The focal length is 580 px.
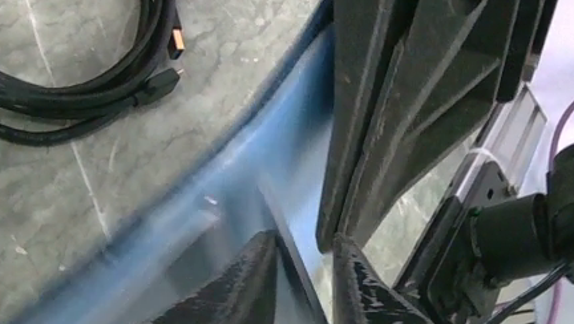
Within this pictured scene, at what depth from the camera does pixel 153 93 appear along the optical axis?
0.950 ft

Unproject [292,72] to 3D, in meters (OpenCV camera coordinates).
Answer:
(0.002, -0.026, 0.165)

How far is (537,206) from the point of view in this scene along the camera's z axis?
41.9 centimetres

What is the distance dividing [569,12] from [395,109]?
1.814 ft

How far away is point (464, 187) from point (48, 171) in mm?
349

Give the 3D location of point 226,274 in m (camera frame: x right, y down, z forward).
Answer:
(-0.011, 0.022, 0.112)

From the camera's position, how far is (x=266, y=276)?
130 millimetres

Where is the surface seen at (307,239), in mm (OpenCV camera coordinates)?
(7, 25, 186)

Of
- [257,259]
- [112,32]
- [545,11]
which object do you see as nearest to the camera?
[257,259]

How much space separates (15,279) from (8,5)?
0.404ft

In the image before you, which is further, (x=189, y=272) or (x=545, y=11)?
(x=545, y=11)

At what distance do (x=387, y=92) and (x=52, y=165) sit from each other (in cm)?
16.4

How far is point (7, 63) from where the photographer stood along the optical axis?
0.26 meters

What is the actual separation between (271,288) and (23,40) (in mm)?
190

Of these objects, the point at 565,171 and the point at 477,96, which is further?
the point at 565,171

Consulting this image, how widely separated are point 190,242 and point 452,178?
385 millimetres

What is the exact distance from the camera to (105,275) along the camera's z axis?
0.432ft

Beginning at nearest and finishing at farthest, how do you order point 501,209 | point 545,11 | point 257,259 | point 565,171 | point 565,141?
1. point 257,259
2. point 545,11
3. point 565,171
4. point 501,209
5. point 565,141

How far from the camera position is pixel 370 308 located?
0.304 ft

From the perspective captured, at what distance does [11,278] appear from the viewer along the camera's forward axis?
0.23 m

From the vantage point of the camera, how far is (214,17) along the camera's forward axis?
0.35 meters

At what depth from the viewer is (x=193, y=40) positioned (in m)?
0.34
